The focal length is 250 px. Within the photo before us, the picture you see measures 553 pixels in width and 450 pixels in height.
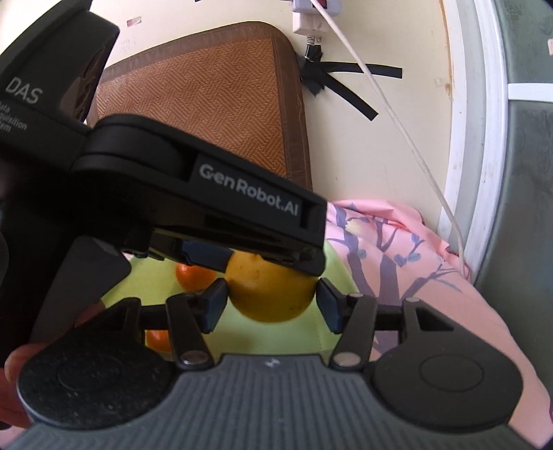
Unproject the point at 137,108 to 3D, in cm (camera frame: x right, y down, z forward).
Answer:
(-22.4, -18.9, 36.3)

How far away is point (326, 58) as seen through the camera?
333 mm

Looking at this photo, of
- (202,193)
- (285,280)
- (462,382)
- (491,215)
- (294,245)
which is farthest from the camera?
(491,215)

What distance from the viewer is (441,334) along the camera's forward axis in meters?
0.058

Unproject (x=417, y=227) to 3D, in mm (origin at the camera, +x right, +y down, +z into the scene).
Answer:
(223, 9, 347)

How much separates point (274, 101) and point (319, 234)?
1.012ft

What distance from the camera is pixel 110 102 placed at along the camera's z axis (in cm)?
36.0

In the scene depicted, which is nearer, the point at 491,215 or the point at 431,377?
the point at 431,377

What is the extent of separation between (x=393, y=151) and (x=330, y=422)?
41.9 centimetres

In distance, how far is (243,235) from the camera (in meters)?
0.085

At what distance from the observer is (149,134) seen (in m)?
0.056

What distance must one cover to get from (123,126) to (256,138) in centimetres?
32.5

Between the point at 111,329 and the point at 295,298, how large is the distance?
0.085 meters

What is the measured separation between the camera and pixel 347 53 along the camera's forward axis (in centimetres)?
32.7

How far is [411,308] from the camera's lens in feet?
0.254

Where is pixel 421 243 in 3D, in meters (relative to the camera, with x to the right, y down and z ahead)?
(0.217, 0.031, 0.325)

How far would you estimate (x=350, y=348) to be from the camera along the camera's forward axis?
61mm

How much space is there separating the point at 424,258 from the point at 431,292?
98mm

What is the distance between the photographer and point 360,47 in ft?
1.056

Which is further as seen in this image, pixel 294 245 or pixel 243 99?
pixel 243 99

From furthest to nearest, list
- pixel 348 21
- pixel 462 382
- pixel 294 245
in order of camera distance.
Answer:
1. pixel 348 21
2. pixel 294 245
3. pixel 462 382

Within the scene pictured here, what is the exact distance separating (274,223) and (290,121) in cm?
30.8

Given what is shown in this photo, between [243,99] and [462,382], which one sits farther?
[243,99]
